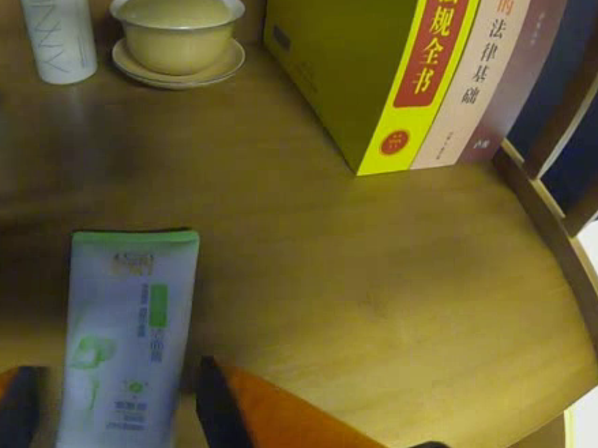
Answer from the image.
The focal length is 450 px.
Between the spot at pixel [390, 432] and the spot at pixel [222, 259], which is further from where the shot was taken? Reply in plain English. I think the spot at pixel [222, 259].
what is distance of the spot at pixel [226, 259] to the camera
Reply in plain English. Its depth is about 10.4 inches.
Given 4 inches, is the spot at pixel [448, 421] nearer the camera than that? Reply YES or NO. NO
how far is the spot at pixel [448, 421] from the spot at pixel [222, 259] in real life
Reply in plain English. About 7.3 inches apart.
